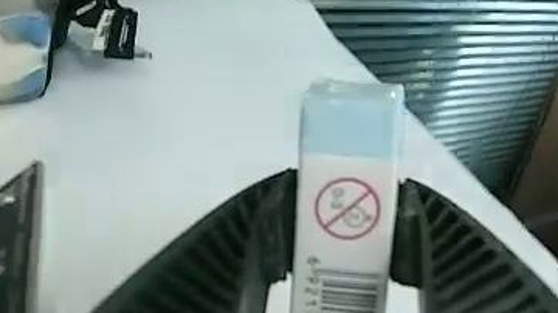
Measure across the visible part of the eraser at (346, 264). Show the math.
Physical size ≈ 1.8 cm
Edges: (293, 259), (388, 269)
Size in pixels = √((388 − 293)² + (269 − 259)²) = 96 px
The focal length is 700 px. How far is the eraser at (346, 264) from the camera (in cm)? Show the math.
Depth = focal length × physical size ÷ size in pixels = 700 × 1.8 ÷ 96 = 13.1 cm
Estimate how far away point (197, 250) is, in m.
0.11
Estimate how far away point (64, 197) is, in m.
0.46
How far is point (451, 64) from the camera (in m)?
1.10
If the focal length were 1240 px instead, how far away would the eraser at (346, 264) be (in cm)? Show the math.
Depth = focal length × physical size ÷ size in pixels = 1240 × 1.8 ÷ 96 = 23.2 cm
